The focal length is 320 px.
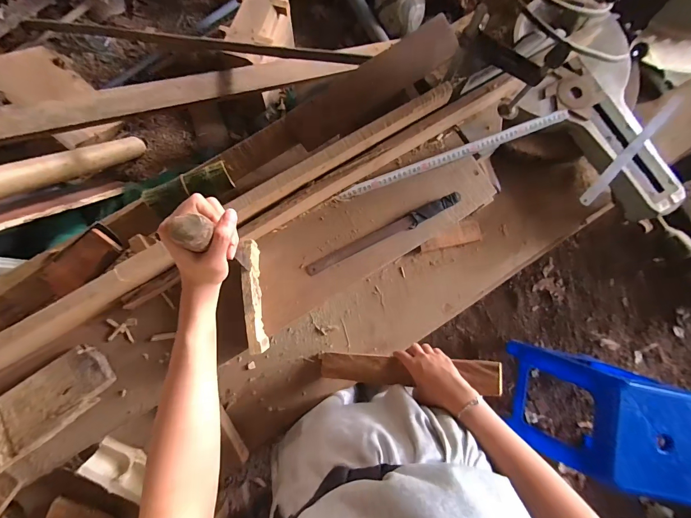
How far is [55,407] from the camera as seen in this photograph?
0.509 m

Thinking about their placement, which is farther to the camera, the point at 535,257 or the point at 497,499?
the point at 535,257

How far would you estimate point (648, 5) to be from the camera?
0.480 meters

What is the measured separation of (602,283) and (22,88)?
2.234m

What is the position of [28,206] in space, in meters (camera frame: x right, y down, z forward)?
(-0.941, -0.156, 0.956)

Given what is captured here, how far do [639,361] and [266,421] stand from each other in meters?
1.448

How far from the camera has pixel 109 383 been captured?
0.524 meters

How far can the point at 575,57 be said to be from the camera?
2.118 feet

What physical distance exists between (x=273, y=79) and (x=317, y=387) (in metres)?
0.847

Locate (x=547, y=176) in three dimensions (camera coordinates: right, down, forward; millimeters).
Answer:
(416, -170, 664)

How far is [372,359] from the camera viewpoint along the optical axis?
1.882 feet

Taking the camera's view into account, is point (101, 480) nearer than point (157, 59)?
Yes

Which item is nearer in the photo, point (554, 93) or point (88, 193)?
point (554, 93)

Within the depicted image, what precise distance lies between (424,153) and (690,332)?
1469mm

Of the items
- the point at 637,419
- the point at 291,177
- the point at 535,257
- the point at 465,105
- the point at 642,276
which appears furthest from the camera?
the point at 642,276

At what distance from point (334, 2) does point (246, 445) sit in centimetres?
180.3

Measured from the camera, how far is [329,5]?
151.0cm

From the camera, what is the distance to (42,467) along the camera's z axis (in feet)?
1.731

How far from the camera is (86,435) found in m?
0.533

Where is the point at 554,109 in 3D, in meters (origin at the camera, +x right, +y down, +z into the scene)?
(0.405, -0.289, 0.622)

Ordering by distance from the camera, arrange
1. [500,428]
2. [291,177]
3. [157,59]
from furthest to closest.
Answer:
[157,59] > [291,177] > [500,428]

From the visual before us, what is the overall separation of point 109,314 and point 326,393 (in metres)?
0.411

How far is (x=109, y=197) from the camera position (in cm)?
113.9
